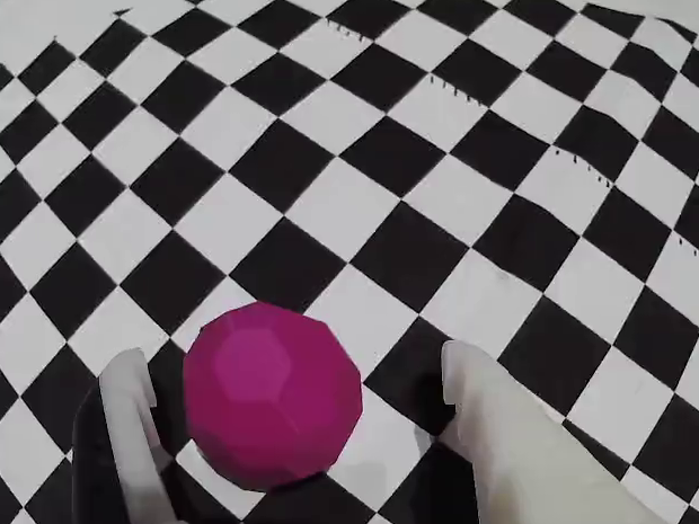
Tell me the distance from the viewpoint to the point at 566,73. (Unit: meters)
About 0.166 meters.

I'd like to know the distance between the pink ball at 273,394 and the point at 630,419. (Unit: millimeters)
About 80 millimeters.

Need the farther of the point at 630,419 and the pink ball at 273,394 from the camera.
The point at 630,419.

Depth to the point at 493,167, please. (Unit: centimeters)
About 15.1 centimeters.

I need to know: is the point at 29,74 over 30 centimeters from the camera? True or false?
False.

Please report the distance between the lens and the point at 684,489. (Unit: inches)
About 4.5 inches.

